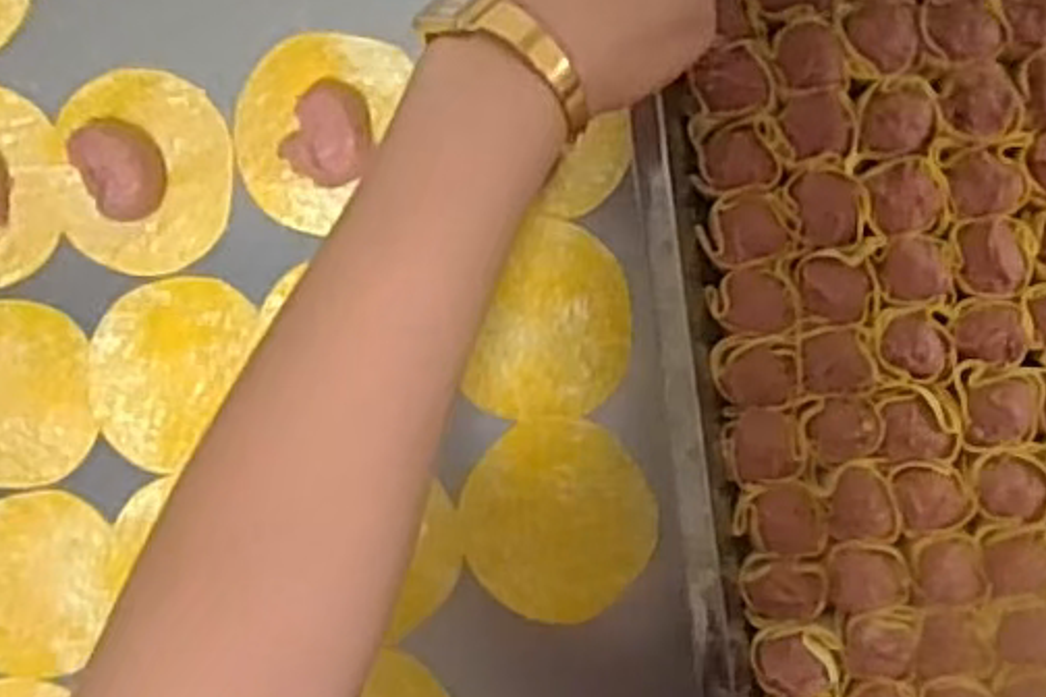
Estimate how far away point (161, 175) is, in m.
0.473
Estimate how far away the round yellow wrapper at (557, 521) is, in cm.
49.4
